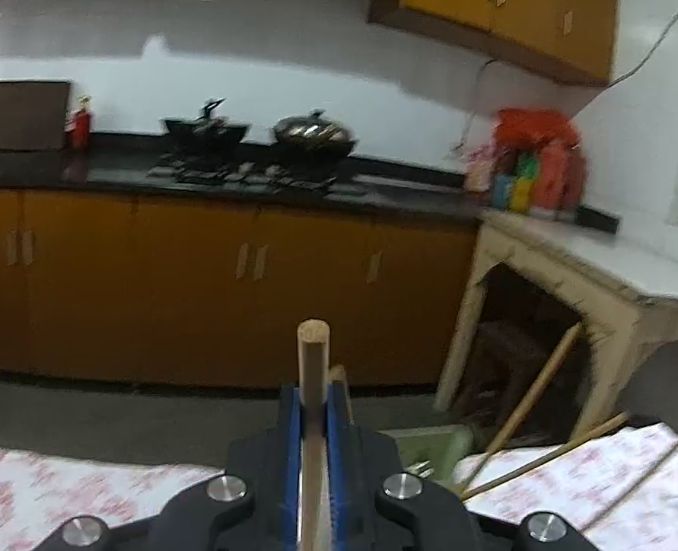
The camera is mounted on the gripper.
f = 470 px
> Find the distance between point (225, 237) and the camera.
139cm
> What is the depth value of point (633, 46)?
164cm
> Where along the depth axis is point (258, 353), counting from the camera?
157cm
